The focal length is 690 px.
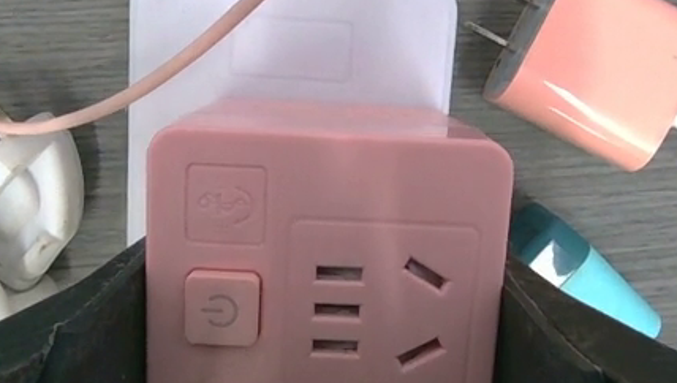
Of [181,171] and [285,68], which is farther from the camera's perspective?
[285,68]

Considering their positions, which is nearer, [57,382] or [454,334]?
[57,382]

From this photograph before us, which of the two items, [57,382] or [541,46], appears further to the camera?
[541,46]

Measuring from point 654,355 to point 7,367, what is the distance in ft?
0.25

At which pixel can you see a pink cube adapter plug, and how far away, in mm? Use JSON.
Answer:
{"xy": [328, 285], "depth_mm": 111}

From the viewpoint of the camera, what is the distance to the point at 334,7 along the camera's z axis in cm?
16.0

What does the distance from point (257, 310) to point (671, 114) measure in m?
0.12

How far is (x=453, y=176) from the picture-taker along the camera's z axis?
0.11m

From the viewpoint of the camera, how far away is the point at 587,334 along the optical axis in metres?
0.09

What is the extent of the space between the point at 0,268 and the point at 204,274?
0.09 meters

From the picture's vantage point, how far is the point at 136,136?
16.6 cm

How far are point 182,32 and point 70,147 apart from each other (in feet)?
0.15

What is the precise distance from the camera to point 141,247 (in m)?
0.13

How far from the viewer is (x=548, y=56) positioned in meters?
0.17

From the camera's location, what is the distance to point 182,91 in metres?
0.16

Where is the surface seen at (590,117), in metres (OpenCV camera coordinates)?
(0.064, -0.019, 0.172)

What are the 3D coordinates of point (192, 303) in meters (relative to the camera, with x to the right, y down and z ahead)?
(-0.024, 0.018, 0.110)

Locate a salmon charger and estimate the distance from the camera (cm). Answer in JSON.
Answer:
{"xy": [601, 59], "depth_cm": 16.9}

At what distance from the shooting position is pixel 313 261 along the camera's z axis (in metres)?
0.11
